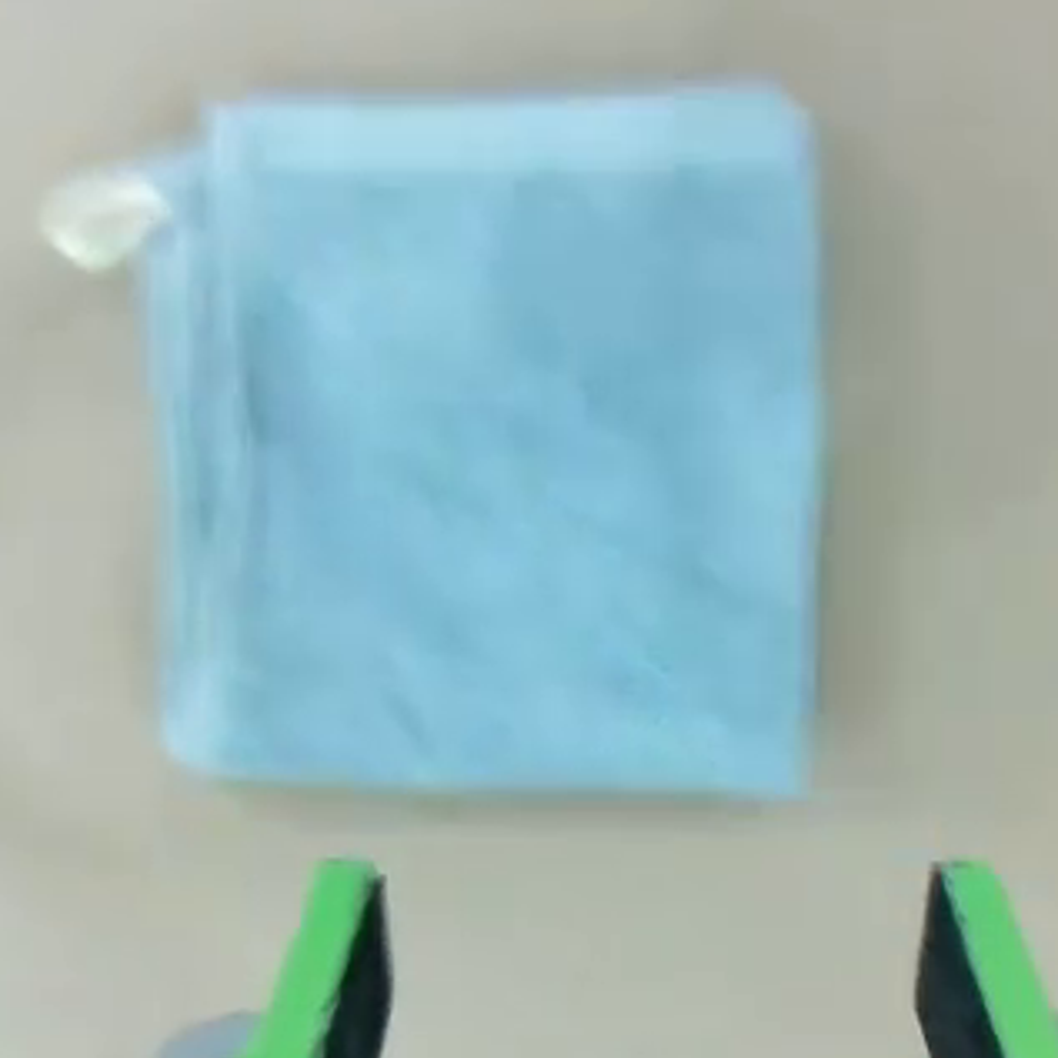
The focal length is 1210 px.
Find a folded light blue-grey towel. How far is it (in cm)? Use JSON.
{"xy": [502, 442], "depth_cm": 30.5}
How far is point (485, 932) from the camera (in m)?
0.34
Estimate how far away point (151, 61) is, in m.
0.30
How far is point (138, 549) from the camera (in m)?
0.32
